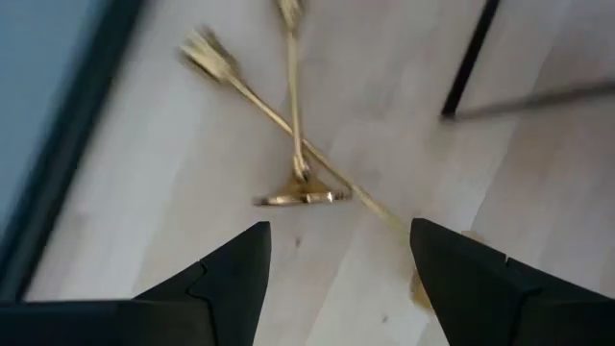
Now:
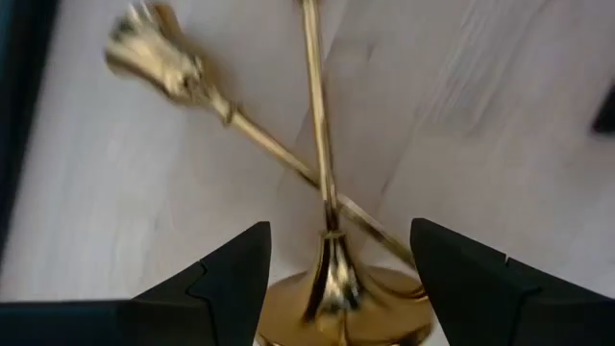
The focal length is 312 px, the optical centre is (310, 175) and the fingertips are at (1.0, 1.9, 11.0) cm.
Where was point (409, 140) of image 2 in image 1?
[343, 119]
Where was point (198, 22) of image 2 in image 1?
[226, 40]
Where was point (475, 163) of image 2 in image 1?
[377, 136]
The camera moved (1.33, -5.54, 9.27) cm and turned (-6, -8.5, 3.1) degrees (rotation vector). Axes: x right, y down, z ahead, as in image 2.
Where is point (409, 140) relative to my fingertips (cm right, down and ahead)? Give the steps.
Same point in image 1: (343, 119)
Lens distortion: small
Without the rotation = (343, 119) rotated by (6, 8.5, -3.1) degrees = (388, 79)
Disparity in y = 79 - 140 = -61 px
Pixels from centre = 79 - 175 = -96 px
Depth = (focal length · move down - pixels from centre · move ahead) / disparity = (312 · (-5.54) - (-96) · 9.27) / (-61) = (-1728.48 - (-889.92)) / (-61) = -838.56 / (-61) = 13.7 cm
Right of the camera = (x - centre x) · depth / focal length = (409 - 310) · 13.7 / 312 = 4.3 cm
Down from the camera = (y - centre y) · depth / focal length = (140 - 175) · 13.7 / 312 = -1.5 cm
Offset = (right, down, depth) - fingertips = (4.3, -1.5, 13.7) - (1.0, 1.9, 11.0) = (3.3, -3.4, 2.7) cm
Would closing now pinch that exact spot? no
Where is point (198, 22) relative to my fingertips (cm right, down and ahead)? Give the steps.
Same point in image 1: (226, 40)
Lens distortion: small
Without the rotation = (226, 40) rotated by (6, 8.5, -3.1) degrees = (263, 8)
Disparity in x = 263 - 198 = 65 px
Pixels from centre = 263 - 310 = -47 px
Depth = (focal length · move right - pixels from centre · move ahead) / disparity = (312 · 1.33 - (-47) · 9.27) / 65 = (414.96 - (-435.69)) / 65 = 850.65 / 65 = 13.1 cm
Right of the camera = (x - centre x) · depth / focal length = (198 - 310) · 13.1 / 312 = -4.7 cm
Down from the camera = (y - centre y) · depth / focal length = (22 - 175) · 13.1 / 312 = -6.4 cm
Offset = (right, down, depth) - fingertips = (-4.7, -6.4, 13.1) - (1.0, 1.9, 11.0) = (-5.7, -8.3, 2.1) cm
Would closing now pinch that exact spot? no
